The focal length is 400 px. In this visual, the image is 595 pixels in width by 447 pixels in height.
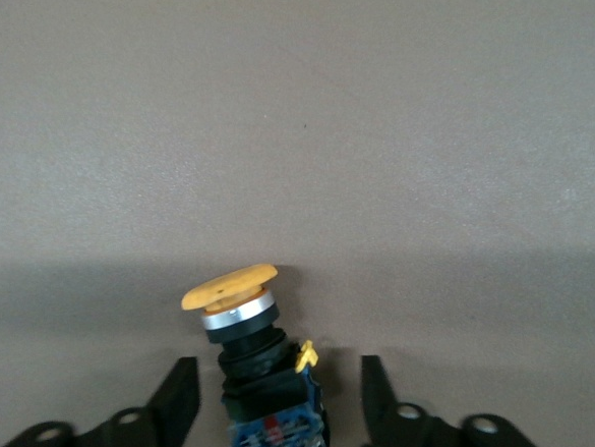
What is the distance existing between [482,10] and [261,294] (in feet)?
0.504

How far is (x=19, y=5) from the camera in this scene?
17.8 cm

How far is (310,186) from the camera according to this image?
0.173 meters

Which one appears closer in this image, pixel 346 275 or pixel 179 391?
pixel 179 391

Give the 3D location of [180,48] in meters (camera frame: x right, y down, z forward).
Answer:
(-0.051, -0.077, 0.173)

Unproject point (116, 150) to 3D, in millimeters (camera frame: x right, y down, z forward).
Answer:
(-79, -32, 173)

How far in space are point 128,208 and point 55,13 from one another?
0.306ft

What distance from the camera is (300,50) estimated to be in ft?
0.571

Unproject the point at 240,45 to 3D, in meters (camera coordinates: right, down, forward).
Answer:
(-0.025, -0.079, 0.176)

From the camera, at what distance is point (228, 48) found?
17.6cm

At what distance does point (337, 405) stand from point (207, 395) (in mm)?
55

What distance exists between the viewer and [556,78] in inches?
6.56

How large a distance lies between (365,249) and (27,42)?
6.92 inches

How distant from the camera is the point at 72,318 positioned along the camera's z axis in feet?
0.562

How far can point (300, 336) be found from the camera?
6.59 inches

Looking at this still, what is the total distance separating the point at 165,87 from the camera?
173 millimetres

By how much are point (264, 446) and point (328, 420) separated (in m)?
0.036

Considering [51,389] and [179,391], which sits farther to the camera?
[51,389]

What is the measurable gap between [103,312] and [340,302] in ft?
0.337

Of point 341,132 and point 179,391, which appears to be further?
point 341,132

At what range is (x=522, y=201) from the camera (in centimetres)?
16.7
